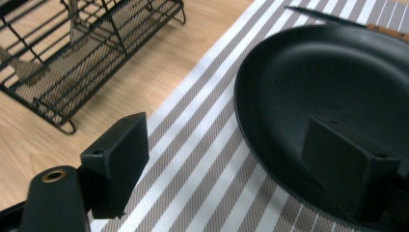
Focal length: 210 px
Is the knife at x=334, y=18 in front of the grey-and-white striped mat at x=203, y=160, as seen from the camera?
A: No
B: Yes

A

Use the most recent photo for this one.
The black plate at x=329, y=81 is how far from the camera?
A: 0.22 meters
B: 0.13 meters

A

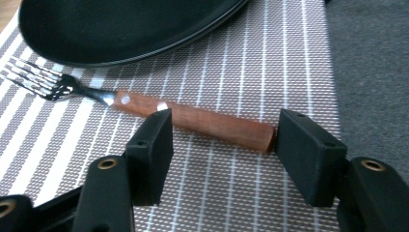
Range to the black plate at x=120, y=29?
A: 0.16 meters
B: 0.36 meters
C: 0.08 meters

A

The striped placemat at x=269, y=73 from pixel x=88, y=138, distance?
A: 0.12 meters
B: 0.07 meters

A

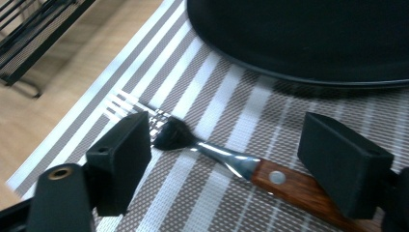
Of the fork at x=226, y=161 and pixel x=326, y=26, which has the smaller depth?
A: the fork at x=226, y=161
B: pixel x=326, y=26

A

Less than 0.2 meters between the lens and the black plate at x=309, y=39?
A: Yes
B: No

A

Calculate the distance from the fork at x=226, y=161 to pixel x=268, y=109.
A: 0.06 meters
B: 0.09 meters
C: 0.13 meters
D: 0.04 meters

D

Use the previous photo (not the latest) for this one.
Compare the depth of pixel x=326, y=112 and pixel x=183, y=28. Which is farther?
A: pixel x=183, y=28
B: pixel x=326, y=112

A

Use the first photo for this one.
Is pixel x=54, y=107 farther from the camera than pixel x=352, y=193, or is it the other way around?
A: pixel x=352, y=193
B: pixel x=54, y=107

B

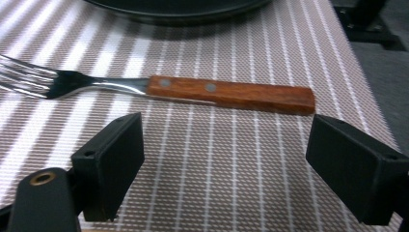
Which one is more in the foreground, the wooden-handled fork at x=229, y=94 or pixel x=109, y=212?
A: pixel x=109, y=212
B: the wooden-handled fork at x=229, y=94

A

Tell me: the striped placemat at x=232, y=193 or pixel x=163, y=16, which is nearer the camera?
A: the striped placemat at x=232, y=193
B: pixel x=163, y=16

A

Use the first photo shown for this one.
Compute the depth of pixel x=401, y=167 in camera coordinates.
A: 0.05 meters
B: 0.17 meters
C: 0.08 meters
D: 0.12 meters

B

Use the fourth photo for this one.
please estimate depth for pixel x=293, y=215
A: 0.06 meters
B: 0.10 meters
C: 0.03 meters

B

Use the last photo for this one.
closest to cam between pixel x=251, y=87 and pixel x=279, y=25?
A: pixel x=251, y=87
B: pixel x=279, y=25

A

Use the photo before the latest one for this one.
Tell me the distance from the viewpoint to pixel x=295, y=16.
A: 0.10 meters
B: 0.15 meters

B

